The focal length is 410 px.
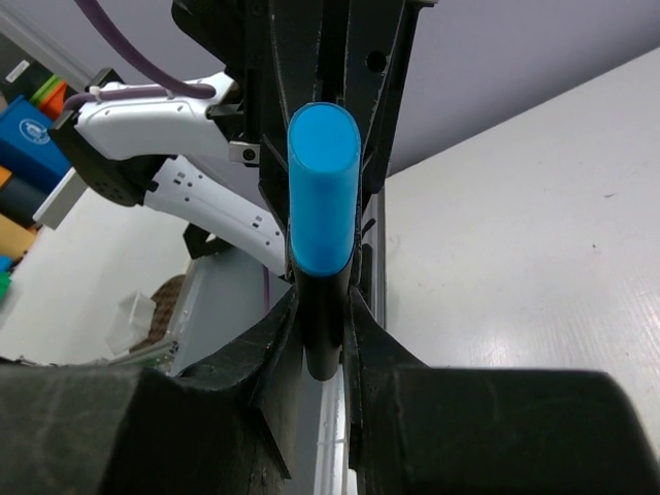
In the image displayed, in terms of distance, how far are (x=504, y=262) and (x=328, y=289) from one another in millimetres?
457

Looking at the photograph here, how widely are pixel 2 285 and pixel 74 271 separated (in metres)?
0.314

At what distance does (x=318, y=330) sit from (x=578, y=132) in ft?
1.891

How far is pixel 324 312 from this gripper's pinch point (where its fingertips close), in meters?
0.028

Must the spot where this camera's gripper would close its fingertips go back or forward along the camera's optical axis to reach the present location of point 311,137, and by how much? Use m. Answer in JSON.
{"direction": "back", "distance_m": 0.068}

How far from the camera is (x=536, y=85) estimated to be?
25.46 inches

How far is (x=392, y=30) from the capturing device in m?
0.147

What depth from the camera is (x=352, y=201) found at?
9.0 centimetres

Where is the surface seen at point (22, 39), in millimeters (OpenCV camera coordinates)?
(-481, -313, 611)

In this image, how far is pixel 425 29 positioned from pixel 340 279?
1.964ft

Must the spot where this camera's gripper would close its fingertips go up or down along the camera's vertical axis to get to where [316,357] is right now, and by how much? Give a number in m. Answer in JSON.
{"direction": "down", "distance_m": 0.021}

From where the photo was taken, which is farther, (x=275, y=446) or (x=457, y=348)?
(x=457, y=348)

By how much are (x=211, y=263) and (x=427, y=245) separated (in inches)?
23.85

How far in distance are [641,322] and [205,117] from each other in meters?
0.438

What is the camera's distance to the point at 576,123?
56.8 centimetres

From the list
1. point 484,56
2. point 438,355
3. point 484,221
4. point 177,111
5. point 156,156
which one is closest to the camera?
point 177,111

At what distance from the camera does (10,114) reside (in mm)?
2240

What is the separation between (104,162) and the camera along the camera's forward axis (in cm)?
41.3

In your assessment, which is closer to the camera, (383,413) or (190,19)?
(383,413)

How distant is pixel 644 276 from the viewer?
40.8 centimetres

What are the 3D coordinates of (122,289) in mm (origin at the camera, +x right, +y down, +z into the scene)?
(-1215, 247, 2264)

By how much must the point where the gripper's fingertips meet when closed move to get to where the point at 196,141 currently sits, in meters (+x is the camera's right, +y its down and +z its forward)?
(-0.114, -0.106, 0.191)

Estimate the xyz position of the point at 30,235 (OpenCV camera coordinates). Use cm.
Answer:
(-165.6, -5.3, 215.5)

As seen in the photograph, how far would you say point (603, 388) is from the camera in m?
0.033

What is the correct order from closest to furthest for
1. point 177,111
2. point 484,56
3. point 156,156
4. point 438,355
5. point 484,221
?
point 177,111 < point 156,156 < point 438,355 < point 484,221 < point 484,56

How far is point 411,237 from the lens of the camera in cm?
64.2
